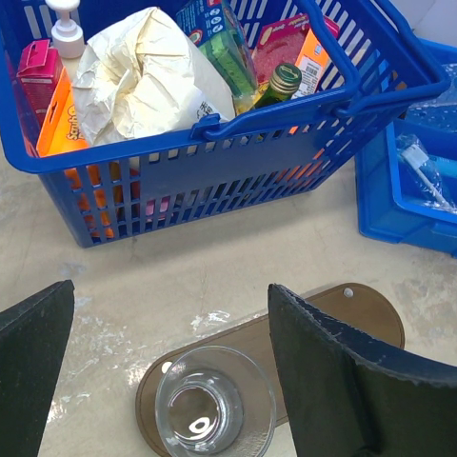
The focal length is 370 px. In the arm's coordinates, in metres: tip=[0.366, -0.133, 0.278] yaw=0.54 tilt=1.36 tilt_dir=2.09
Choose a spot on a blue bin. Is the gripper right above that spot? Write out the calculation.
Blue bin: pixel (206, 170)
Going straight down, the gripper lands at: (148, 379)
Error right in the image ≈ 0.041 m
Error up in the image ≈ 0.168 m
Image right, in the arm's axes = (cos(yaw), sin(yaw)) = (cos(0.54), sin(0.54)) = (0.858, 0.514)
Image up, in the arm's axes = (-sin(yaw), cos(yaw)) = (-0.514, 0.858)
Move = error right × image right + error up × image up = 0.041 × (0.858, 0.514) + 0.168 × (-0.514, 0.858) = (-0.051, 0.165) m
Target = tip + move = (0.366, -0.133) + (-0.051, 0.165) = (0.315, 0.032) m
Length of the move = √((-0.051)² + 0.165²) = 0.173 m
Lined up (within 0.02 m)? 0.173 ≥ 0.02, so no
